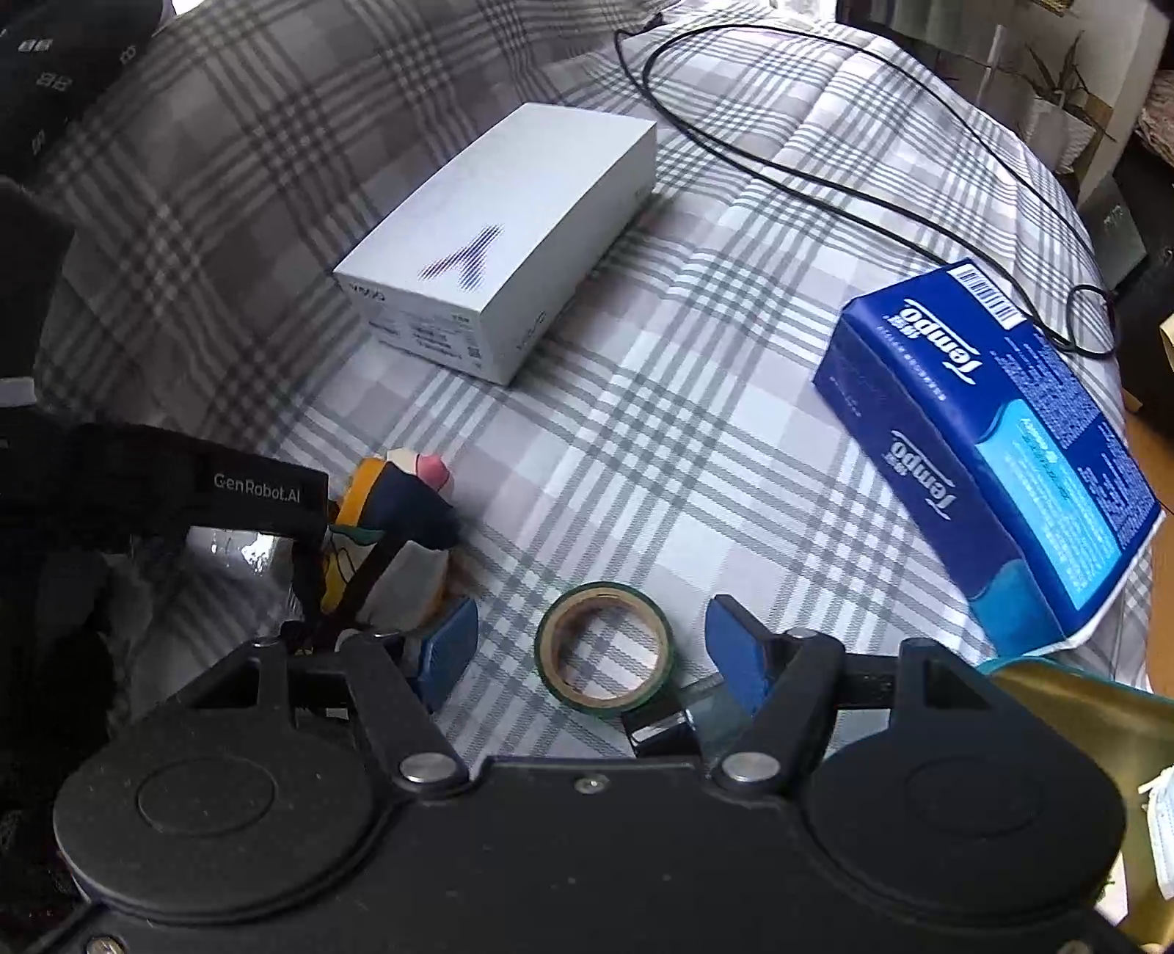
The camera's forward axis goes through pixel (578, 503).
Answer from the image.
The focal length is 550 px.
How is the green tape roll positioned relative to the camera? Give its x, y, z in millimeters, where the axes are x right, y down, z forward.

(-1, 43, 195)

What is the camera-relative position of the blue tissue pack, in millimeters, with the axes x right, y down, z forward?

(157, 11, 146)

